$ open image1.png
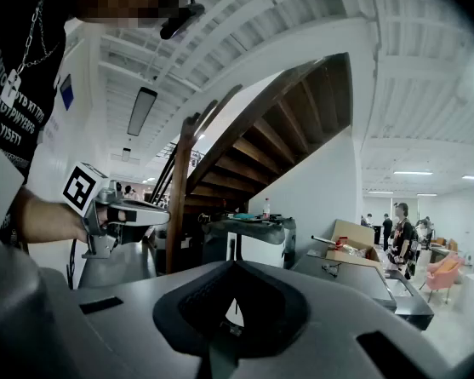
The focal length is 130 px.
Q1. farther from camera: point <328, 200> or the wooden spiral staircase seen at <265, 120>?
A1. point <328, 200>

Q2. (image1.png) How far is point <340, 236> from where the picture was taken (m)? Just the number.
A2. 1.36

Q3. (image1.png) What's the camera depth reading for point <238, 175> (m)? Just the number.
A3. 1.78

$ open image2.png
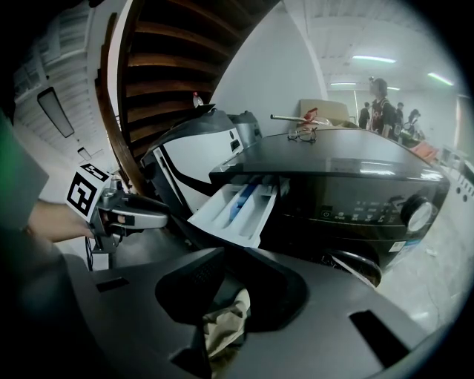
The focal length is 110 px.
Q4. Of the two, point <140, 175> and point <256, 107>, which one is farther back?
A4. point <256, 107>

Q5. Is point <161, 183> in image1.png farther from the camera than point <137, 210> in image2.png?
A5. Yes

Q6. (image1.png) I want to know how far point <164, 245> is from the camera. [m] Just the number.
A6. 1.67

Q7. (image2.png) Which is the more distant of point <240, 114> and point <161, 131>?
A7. point <161, 131>

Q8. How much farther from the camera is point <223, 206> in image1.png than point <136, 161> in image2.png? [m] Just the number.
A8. 0.70

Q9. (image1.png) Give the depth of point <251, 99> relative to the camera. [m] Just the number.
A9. 1.14

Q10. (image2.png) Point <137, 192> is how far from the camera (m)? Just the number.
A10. 1.09

